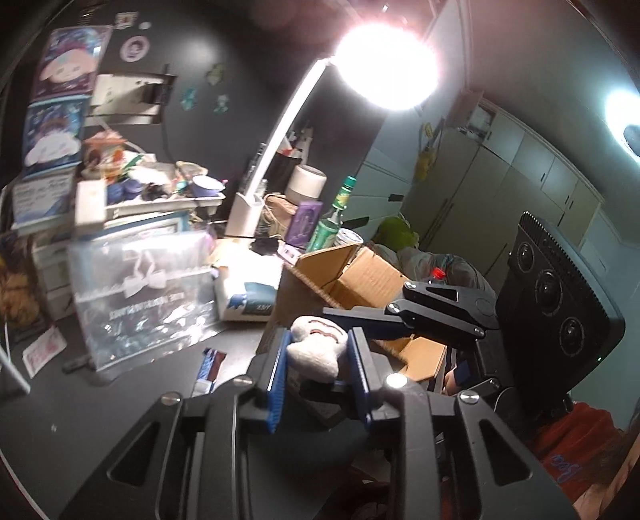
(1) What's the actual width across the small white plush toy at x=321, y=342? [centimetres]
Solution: Around 2.2cm.
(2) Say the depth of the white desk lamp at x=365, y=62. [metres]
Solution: Around 0.281m.
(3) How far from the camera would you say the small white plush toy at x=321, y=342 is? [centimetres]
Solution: Around 11.1cm.
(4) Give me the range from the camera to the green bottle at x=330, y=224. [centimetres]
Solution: Around 52.7cm.
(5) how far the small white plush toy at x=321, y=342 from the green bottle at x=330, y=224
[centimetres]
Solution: Around 43.8cm.
